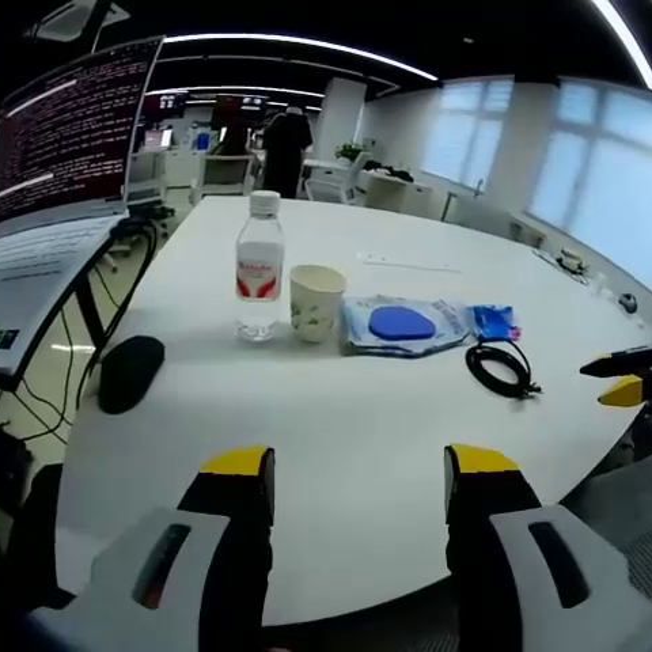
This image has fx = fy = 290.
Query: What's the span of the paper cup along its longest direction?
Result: approximately 9.9 cm
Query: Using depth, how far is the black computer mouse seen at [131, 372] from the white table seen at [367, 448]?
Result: approximately 24.8 cm
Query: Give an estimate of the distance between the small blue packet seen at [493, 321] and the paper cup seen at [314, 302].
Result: approximately 35.2 cm
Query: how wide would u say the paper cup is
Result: approximately 5.7 cm
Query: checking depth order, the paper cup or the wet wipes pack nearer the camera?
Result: the paper cup
